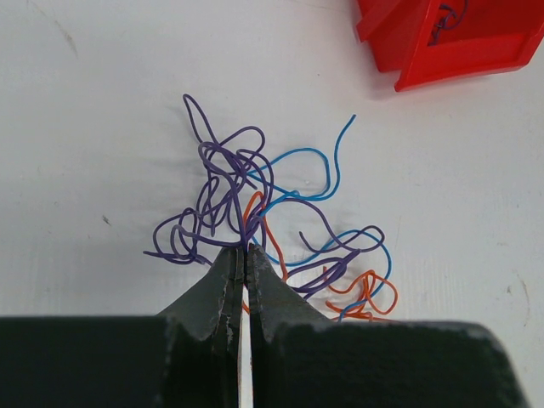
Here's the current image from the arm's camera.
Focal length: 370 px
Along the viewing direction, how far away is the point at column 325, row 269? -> approx. 25.4 centimeters
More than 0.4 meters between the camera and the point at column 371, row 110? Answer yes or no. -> no
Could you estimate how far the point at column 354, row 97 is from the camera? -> approx. 28.2 centimeters
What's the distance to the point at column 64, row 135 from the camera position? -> approx. 21.9 centimeters
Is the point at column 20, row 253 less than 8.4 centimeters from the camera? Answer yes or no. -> no
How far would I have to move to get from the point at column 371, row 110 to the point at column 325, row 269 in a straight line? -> approx. 12.6 centimeters
